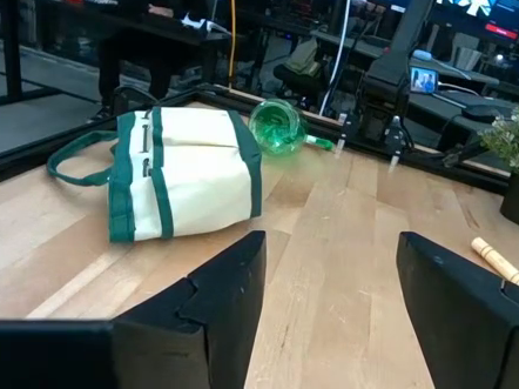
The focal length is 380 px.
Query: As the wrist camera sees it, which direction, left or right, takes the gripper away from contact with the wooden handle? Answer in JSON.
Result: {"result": "left"}
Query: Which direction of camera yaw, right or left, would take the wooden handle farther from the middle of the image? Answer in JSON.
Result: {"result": "left"}
